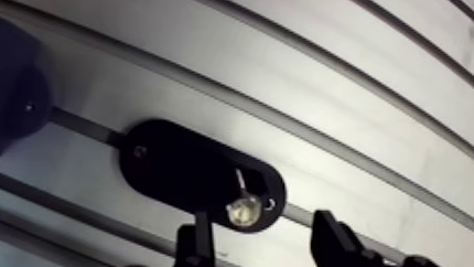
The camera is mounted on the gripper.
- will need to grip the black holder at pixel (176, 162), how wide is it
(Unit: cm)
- 4.5 cm
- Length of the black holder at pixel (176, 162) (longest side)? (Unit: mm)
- 107 mm
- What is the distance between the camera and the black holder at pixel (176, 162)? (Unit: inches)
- 9.5 in
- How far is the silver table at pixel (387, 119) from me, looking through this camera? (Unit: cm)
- 26.2 cm
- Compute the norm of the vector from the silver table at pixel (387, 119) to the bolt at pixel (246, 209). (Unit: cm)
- 12.1 cm
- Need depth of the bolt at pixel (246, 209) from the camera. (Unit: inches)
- 9.2 in
